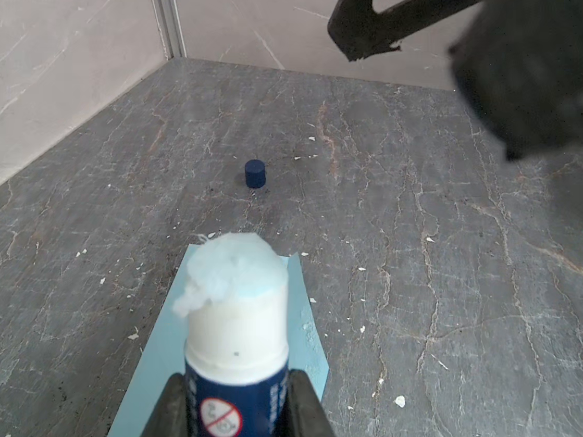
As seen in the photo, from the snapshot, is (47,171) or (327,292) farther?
(47,171)

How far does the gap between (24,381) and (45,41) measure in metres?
0.473

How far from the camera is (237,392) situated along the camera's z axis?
71mm

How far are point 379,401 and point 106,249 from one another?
0.993 feet

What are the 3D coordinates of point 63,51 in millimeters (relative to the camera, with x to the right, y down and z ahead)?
(-381, -261, 519)

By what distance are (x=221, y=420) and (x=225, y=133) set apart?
48.1cm

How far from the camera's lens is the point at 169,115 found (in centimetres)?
55.7

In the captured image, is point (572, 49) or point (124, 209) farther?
point (124, 209)

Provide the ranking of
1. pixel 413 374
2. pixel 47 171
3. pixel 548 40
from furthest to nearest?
pixel 47 171
pixel 413 374
pixel 548 40

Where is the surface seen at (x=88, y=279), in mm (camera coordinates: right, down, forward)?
(-215, 61, 345)

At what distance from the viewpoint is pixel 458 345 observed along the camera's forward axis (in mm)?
309

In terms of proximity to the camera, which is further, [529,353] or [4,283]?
[4,283]

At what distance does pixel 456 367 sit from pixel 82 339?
1.039 ft

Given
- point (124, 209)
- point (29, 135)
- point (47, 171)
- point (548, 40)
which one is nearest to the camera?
point (548, 40)

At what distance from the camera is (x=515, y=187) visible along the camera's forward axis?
1.411 ft

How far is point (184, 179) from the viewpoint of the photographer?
449 millimetres

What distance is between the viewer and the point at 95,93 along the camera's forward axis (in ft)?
1.947

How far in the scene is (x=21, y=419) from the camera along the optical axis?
0.259m

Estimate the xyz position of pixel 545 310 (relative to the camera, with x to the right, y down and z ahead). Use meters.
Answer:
(0.207, 0.070, 0.331)

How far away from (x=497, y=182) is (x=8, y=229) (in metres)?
0.590

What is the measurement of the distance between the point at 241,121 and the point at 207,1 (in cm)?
31.6

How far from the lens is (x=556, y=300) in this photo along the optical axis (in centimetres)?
33.8

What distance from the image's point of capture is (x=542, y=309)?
33.2 centimetres
